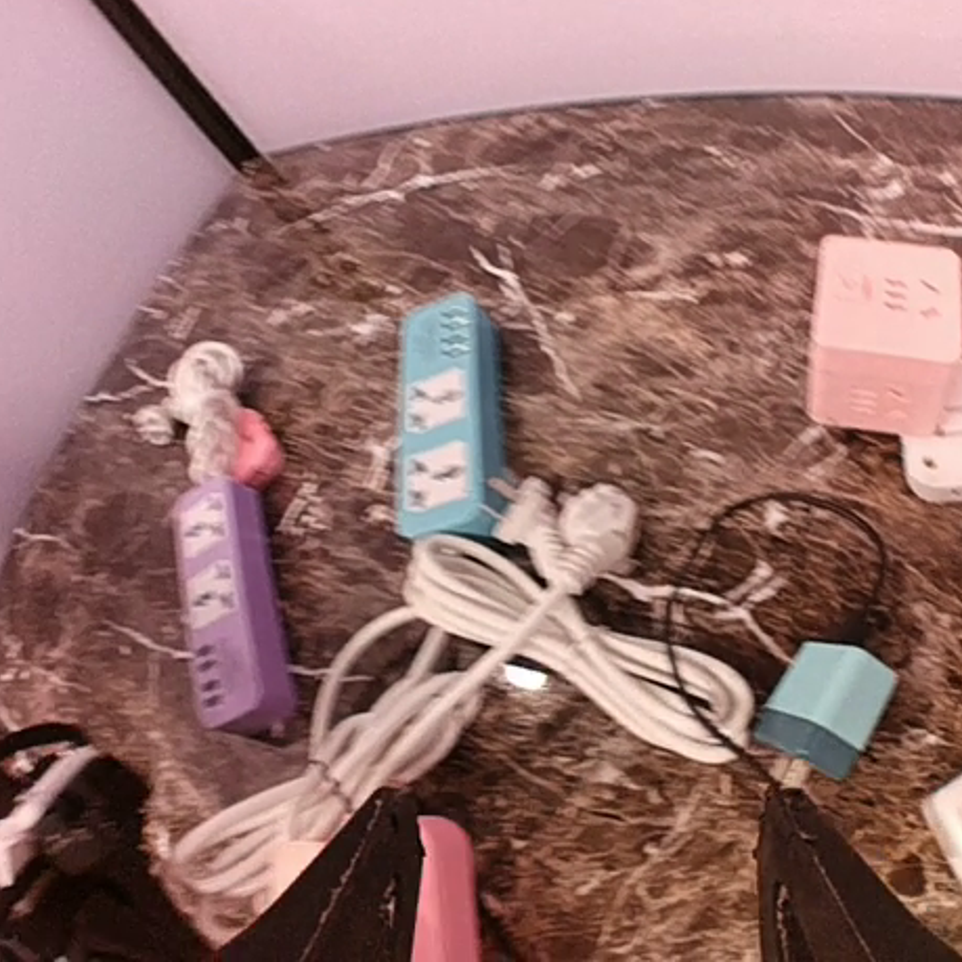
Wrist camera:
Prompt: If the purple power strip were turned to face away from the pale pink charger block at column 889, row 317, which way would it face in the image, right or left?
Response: left

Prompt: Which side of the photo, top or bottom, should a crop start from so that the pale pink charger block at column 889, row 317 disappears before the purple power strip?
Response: top

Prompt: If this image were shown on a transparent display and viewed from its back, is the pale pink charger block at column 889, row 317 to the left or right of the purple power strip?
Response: left

